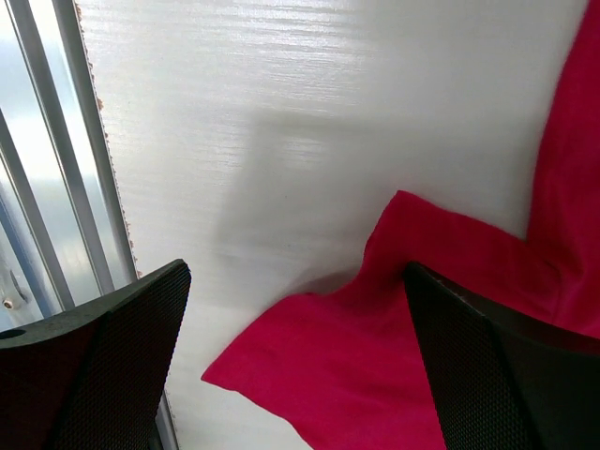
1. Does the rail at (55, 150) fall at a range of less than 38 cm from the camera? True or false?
True
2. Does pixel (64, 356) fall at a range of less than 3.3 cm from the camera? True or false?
False
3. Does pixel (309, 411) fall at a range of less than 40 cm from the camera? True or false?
True
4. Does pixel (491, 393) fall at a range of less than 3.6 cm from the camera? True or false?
False
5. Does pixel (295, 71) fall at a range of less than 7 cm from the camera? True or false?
False
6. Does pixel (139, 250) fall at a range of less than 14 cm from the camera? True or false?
False
